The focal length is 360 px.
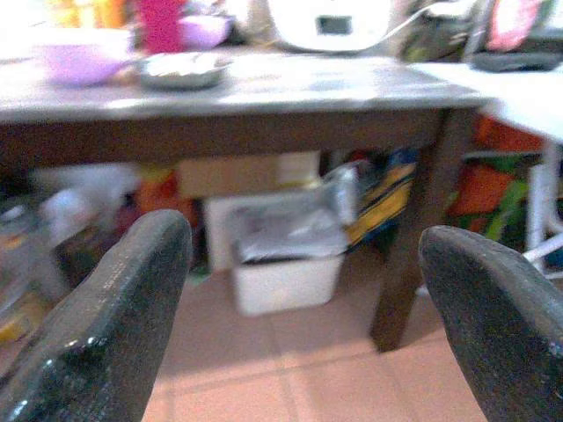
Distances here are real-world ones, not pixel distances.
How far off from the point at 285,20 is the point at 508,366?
35.65 inches

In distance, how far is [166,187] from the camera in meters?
1.045

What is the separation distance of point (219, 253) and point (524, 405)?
3.682 ft

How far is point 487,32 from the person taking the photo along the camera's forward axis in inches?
33.49

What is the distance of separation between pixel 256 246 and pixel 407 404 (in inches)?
21.03

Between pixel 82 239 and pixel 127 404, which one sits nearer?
pixel 127 404

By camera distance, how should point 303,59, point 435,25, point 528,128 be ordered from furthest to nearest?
point 435,25 → point 303,59 → point 528,128

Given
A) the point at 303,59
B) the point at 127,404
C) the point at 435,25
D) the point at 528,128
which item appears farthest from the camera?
the point at 435,25

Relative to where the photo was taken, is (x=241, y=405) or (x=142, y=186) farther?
(x=142, y=186)

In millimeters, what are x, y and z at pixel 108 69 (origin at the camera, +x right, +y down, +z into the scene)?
(-249, -200, 508)

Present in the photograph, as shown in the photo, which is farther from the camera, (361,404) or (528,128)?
(361,404)

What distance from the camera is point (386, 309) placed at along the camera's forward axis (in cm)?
90.0

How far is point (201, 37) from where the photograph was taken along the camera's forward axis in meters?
0.855

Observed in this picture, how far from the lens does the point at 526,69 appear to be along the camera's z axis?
0.840m

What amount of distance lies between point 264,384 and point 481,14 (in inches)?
41.44

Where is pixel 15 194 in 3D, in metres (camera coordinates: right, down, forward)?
(-0.766, -0.042, 1.016)

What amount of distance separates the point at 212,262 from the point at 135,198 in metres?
0.314

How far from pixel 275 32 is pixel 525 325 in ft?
3.082

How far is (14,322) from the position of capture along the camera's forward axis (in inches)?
36.36

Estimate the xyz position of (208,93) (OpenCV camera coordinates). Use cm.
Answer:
(-10.6, -16.4, 50.3)

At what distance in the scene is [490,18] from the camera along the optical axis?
838mm

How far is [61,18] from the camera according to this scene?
87.2 centimetres

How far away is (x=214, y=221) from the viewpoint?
3.540ft
